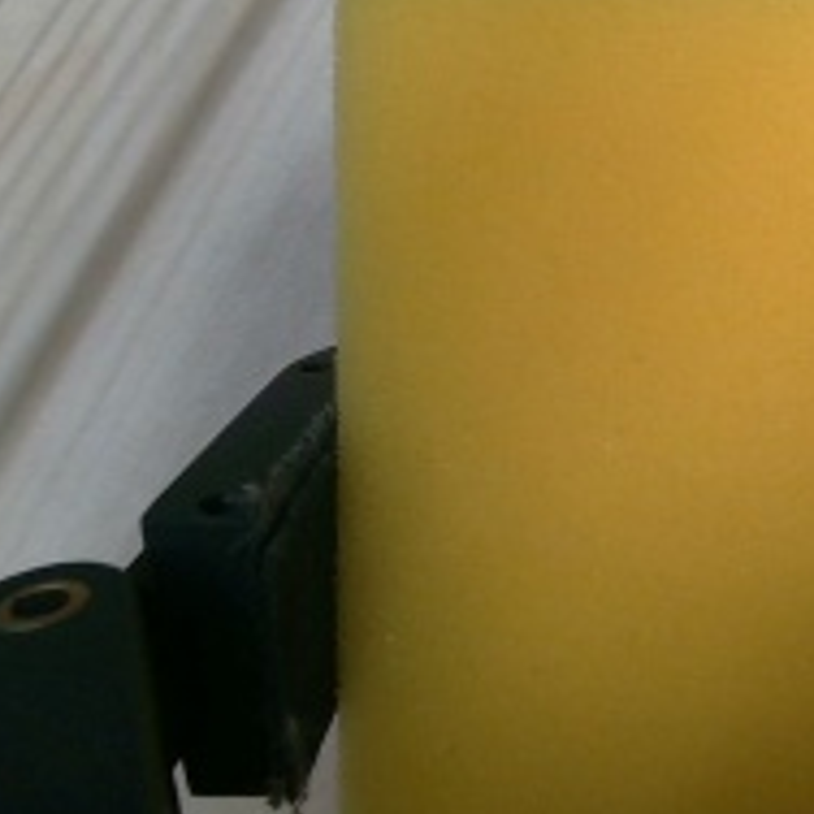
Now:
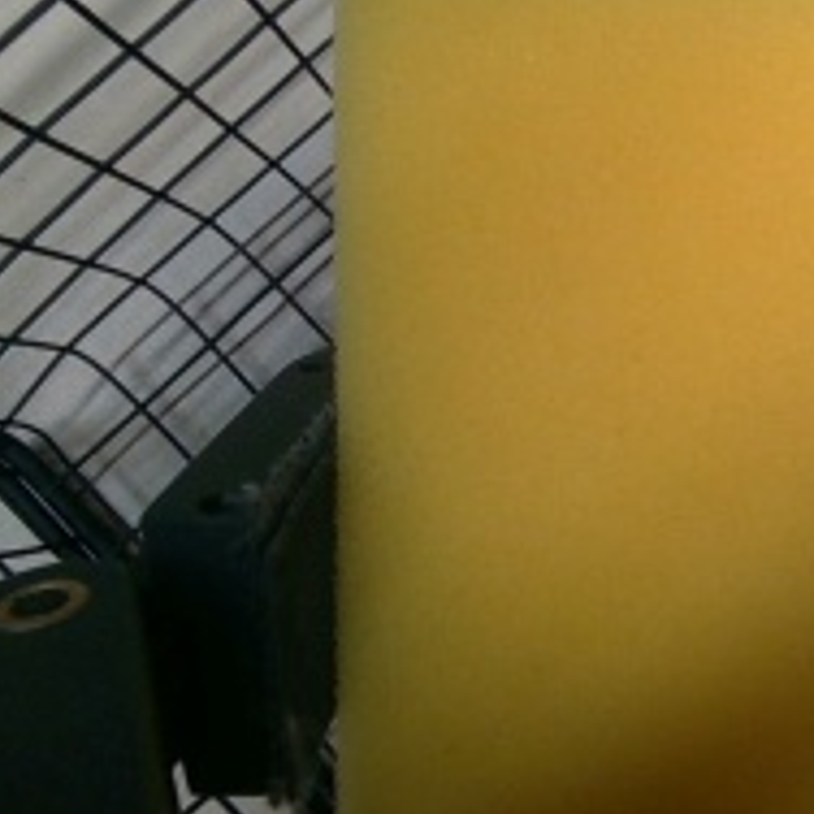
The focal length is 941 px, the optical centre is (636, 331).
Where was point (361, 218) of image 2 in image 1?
moved
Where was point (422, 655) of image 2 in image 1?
moved
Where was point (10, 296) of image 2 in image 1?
out of view
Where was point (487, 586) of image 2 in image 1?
moved
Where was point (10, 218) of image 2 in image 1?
out of view
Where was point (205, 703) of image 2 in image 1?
on the gripper
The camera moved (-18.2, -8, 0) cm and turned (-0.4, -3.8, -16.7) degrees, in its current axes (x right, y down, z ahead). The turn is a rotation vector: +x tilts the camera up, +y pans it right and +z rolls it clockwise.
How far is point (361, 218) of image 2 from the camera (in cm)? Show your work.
Match in image 1: it moved, so can't triangulate
Depth ≈ 7.6 cm
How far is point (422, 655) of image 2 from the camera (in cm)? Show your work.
Match in image 1: it moved, so can't triangulate
Depth ≈ 7.5 cm
